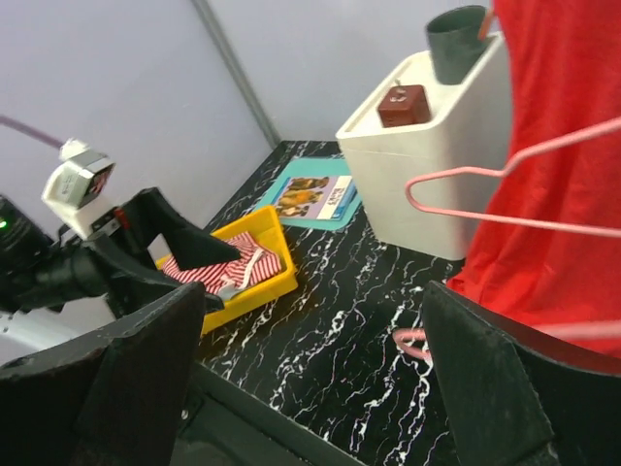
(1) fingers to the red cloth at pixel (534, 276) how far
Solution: 17.2 in, roughly.
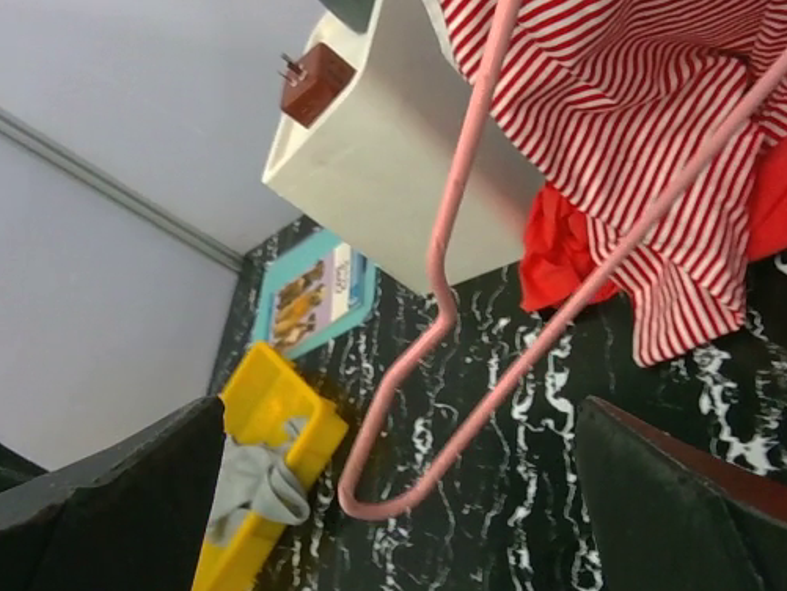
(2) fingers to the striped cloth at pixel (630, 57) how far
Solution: 15.2 in, roughly.
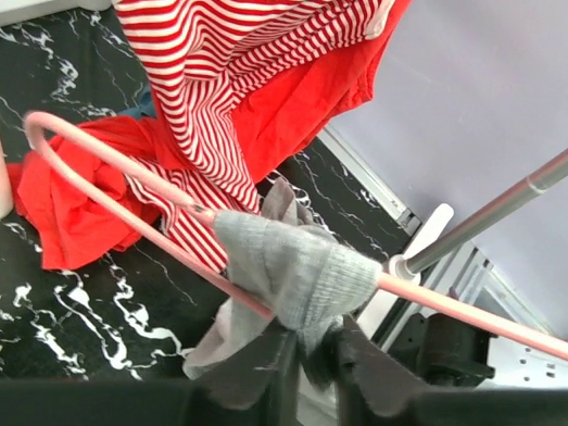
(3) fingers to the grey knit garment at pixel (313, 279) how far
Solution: 1.3 in, roughly.
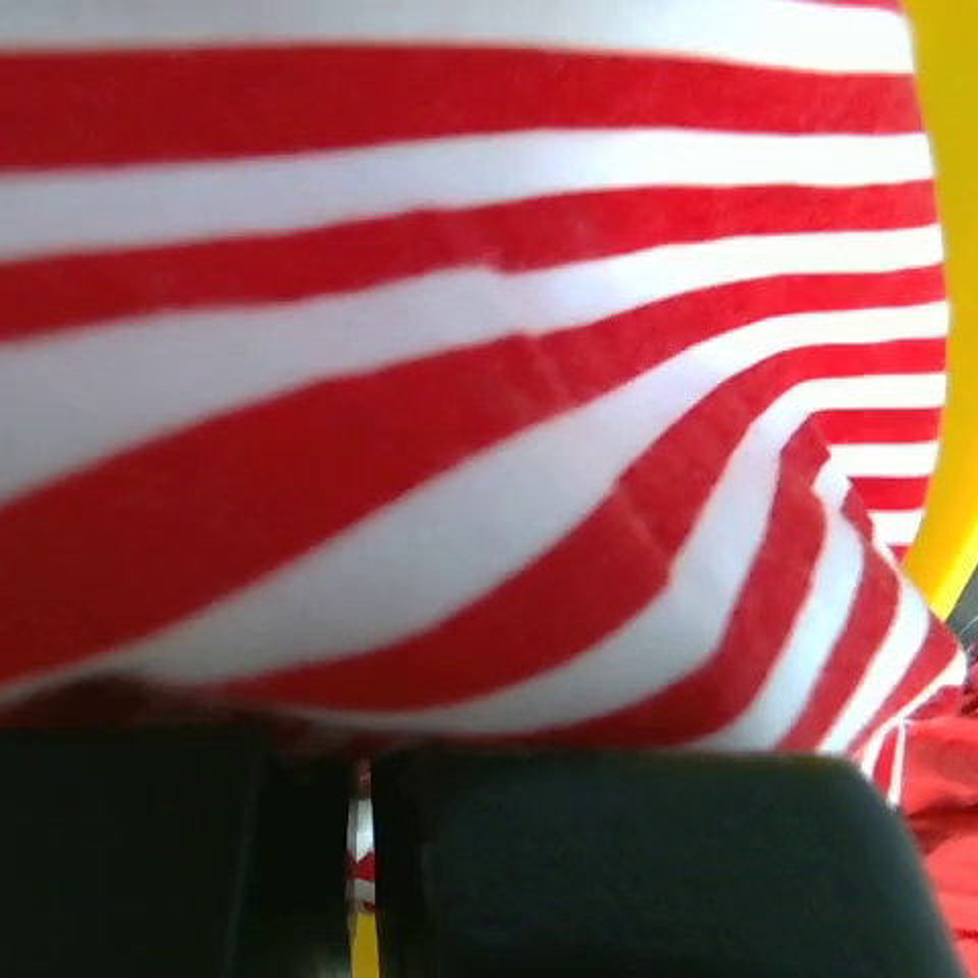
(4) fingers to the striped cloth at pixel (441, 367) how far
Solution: 3.6 in, roughly.
